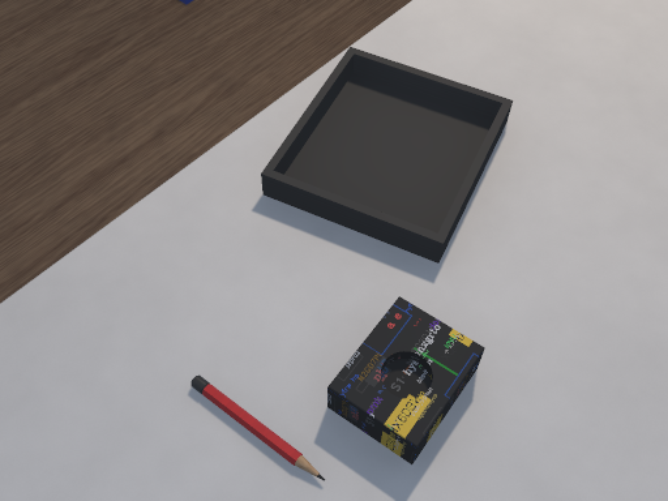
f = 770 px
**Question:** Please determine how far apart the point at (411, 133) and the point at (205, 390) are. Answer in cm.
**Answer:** 23.0 centimetres

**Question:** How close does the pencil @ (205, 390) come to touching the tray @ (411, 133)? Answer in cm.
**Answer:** 13.0 centimetres

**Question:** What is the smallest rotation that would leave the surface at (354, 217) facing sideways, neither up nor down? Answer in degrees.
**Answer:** 1°

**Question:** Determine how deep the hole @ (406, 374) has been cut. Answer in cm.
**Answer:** 0.9 centimetres

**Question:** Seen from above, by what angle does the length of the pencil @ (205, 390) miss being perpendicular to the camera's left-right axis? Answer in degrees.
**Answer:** 54°

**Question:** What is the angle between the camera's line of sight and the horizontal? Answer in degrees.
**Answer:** 55°

